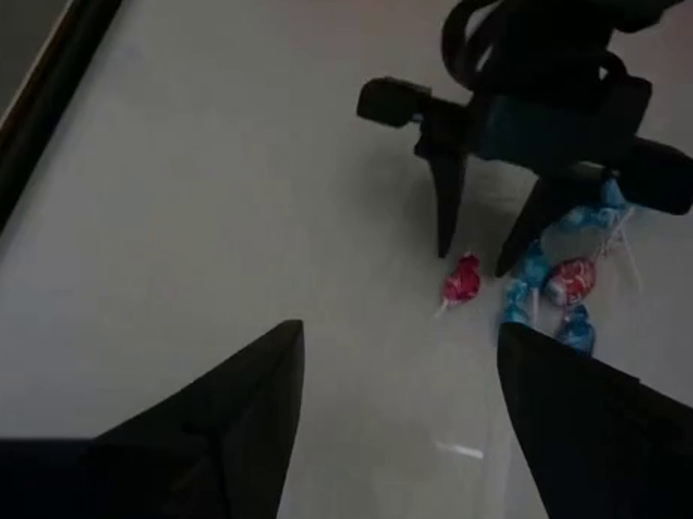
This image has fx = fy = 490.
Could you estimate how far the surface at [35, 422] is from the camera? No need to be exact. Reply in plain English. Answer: Roughly 11 inches.
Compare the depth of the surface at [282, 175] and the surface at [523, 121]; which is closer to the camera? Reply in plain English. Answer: The surface at [523, 121] sits closer.
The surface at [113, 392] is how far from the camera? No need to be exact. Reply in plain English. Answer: 12 inches.
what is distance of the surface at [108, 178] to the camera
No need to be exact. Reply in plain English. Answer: I'd say 13 inches.
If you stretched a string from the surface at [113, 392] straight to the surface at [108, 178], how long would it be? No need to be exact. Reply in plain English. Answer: 6 inches
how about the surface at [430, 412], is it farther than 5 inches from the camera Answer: Yep.
